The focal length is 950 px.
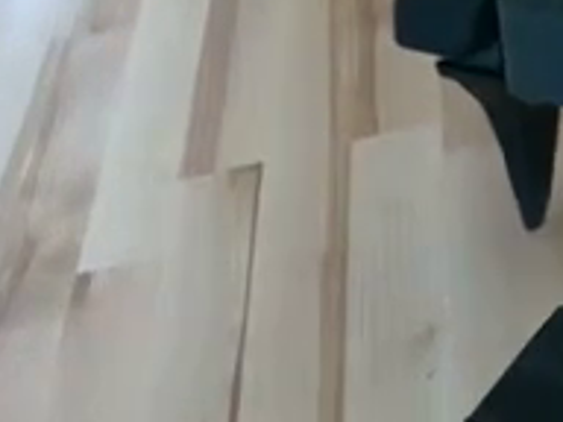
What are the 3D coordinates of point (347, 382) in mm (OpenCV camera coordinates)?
(26, 66, 373)

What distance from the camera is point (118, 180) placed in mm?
496

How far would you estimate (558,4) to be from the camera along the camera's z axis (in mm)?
249

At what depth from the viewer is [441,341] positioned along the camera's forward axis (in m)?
0.365

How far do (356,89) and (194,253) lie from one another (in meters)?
0.110

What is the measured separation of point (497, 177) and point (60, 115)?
25.5 centimetres

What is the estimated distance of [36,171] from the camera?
20.69 inches

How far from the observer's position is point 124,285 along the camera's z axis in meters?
0.451

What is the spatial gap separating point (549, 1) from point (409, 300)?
0.163 metres

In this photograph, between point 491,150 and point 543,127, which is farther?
point 491,150

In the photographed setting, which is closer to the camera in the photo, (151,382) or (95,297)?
(151,382)

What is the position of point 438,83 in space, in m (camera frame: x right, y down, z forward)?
(0.075, -0.061, 0.451)

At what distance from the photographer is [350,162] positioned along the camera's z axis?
0.442 meters

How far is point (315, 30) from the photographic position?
509 millimetres

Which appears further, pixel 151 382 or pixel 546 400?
pixel 151 382

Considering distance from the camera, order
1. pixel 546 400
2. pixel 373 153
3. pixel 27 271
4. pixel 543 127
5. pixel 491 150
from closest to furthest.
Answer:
pixel 546 400 < pixel 543 127 < pixel 491 150 < pixel 373 153 < pixel 27 271

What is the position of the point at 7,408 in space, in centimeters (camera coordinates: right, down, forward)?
(-11.0, 8.2, 43.6)

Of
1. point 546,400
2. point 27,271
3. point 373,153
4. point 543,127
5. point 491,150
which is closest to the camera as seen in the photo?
point 546,400

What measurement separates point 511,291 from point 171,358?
14.4cm

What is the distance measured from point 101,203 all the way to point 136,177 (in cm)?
2.0

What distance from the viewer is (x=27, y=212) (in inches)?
20.00

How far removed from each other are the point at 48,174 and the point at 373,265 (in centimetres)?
19.8

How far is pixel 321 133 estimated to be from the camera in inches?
18.15
